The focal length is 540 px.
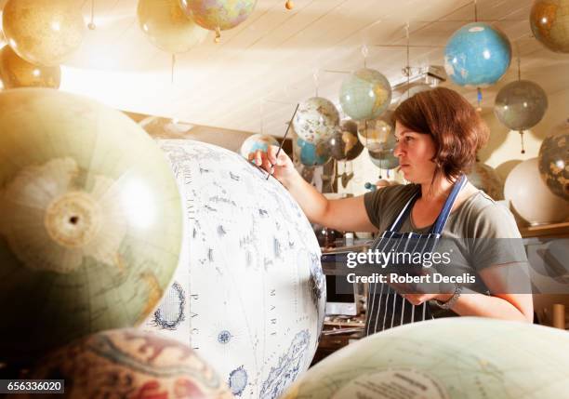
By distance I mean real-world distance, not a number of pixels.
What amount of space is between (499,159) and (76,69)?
3932 millimetres

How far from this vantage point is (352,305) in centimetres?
418

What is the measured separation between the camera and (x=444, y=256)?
126 cm

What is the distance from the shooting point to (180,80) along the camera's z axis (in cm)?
498

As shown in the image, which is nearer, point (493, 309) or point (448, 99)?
point (493, 309)

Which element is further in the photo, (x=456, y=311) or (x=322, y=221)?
(x=322, y=221)

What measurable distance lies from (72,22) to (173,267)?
2.32 metres

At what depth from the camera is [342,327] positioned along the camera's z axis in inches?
167

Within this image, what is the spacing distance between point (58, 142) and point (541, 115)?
3.76 metres

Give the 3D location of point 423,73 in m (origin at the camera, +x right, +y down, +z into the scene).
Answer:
(1.15, -1.05, 4.52)

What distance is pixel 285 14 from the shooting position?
143 inches

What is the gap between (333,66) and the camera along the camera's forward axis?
464cm

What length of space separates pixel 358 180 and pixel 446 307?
18.0 feet

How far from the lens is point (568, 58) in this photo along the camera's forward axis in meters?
4.15

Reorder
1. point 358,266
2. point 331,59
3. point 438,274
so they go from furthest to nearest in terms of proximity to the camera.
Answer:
point 331,59 → point 358,266 → point 438,274

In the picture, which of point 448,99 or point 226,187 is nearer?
point 226,187

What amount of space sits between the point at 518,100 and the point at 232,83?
2541 millimetres

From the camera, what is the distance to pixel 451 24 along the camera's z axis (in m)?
3.79

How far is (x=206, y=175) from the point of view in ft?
2.85

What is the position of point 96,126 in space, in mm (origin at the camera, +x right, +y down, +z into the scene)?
(-183, -71, 529)

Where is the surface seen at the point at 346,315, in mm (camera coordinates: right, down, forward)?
(539, 1013, 4742)

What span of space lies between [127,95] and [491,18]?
3357 millimetres

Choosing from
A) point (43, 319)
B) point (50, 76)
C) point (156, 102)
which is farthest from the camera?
point (156, 102)
